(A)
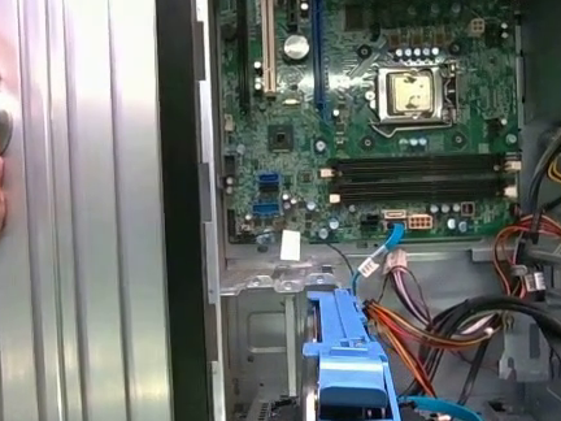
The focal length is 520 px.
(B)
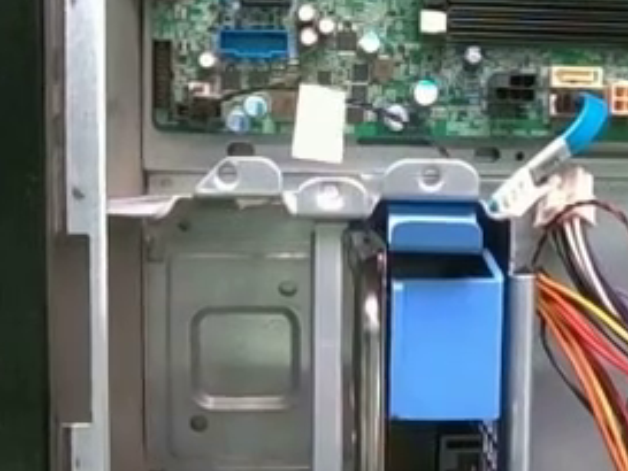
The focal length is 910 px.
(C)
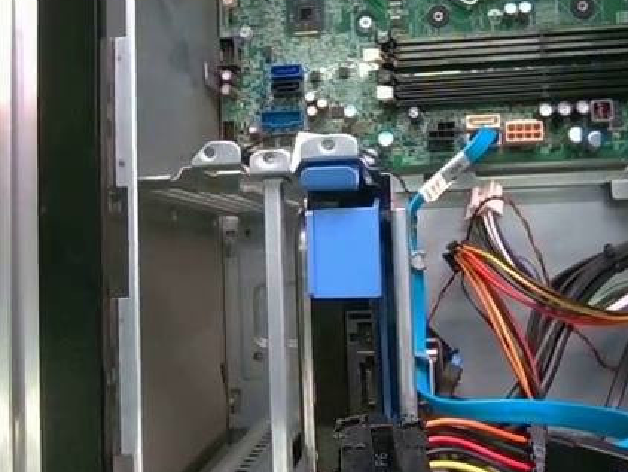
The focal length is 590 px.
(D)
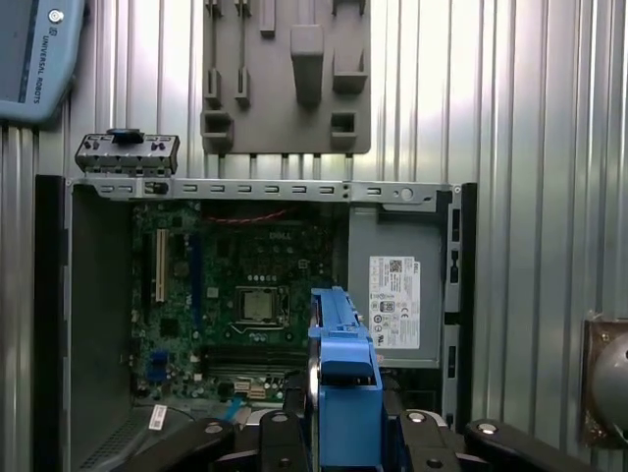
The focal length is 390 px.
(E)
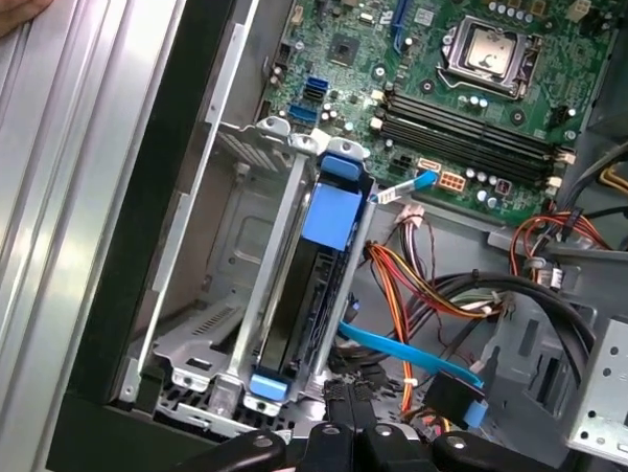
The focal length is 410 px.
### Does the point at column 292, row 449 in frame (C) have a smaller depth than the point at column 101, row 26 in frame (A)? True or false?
True

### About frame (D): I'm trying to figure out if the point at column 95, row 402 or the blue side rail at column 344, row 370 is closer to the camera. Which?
The blue side rail at column 344, row 370

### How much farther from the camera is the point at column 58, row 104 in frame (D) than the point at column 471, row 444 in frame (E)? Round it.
14 inches

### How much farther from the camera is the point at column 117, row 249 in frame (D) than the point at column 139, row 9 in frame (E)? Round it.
3 inches

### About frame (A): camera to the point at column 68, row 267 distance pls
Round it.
18 inches

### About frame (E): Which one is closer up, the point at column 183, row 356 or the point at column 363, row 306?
The point at column 183, row 356

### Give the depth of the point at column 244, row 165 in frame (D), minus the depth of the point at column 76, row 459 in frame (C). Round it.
12 inches

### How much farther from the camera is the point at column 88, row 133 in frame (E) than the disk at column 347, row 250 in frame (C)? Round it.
7 inches

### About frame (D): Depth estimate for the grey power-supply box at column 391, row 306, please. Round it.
13 inches

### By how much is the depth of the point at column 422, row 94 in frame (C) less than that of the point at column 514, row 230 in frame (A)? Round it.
3 inches

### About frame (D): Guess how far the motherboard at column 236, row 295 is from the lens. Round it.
18 inches

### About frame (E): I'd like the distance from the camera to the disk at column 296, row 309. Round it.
8 inches

